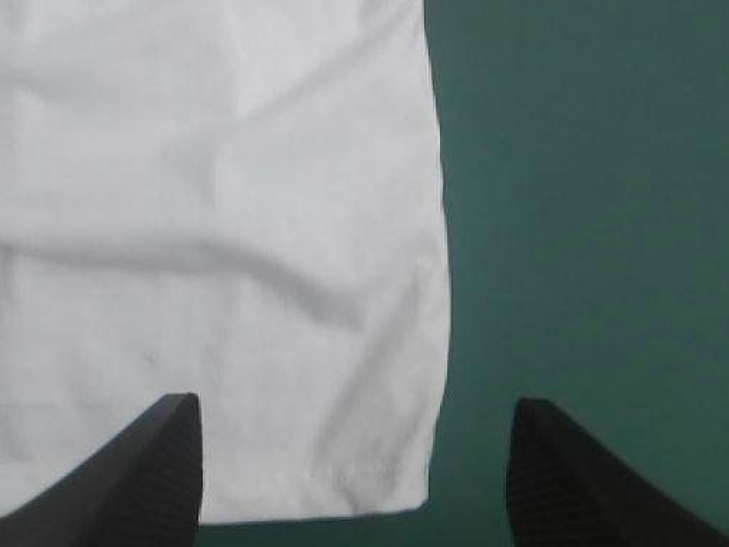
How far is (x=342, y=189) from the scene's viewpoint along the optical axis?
0.309 meters

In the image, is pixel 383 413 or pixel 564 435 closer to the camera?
pixel 564 435

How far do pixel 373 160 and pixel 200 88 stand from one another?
80 mm

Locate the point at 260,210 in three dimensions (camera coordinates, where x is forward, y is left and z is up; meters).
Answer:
(0.299, 0.044, 0.026)

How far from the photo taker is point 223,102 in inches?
11.85

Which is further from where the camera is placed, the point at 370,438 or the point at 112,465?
the point at 370,438

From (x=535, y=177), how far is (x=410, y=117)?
2.50 inches

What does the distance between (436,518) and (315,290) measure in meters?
0.112

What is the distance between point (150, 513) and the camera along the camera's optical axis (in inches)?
3.71

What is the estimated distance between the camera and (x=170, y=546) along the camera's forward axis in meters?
0.104

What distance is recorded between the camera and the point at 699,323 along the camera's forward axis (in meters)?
0.327

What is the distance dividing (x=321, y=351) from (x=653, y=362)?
0.150m

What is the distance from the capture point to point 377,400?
0.308m

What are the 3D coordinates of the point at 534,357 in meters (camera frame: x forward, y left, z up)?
(0.319, -0.075, -0.037)

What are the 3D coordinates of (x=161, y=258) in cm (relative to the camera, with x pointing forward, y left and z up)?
(29.3, 8.4, 0.6)

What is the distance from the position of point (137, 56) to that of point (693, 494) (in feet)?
1.015

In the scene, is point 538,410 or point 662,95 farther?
point 662,95

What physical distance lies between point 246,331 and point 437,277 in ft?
0.285

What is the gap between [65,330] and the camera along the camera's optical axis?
0.948 feet

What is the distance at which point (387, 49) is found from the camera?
0.320m

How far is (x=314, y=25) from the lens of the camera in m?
0.316
